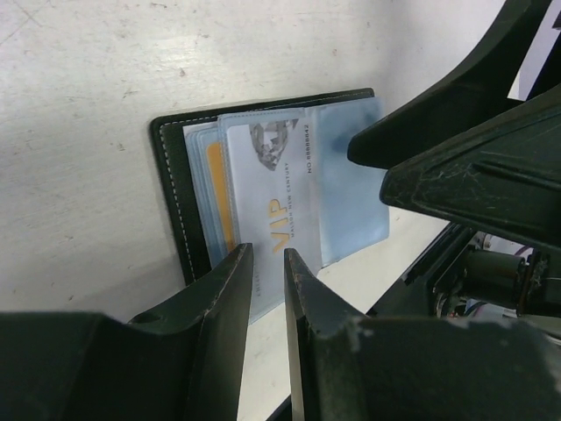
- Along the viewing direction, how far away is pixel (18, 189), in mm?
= 105
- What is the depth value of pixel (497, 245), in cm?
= 42.2
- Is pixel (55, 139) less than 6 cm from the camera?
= No.
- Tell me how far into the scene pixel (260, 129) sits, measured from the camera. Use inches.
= 6.2
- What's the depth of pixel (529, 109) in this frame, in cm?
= 11.8
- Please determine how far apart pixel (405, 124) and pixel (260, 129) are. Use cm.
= 7.9
